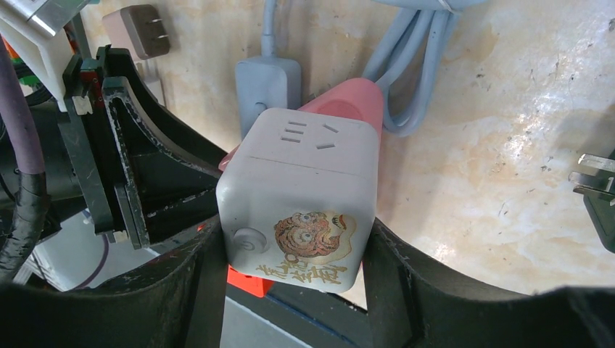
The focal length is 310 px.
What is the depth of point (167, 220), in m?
0.20
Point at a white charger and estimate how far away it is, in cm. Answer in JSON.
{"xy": [295, 190], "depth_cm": 10.5}
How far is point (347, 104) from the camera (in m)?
0.16
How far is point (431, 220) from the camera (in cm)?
25.3
